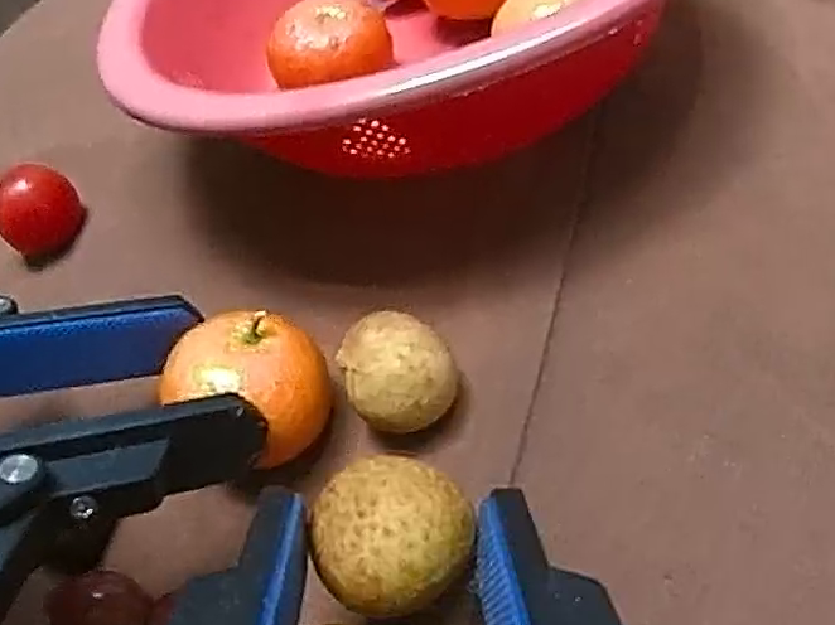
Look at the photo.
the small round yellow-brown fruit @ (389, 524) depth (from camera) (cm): 11.6
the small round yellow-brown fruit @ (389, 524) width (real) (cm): 2.7
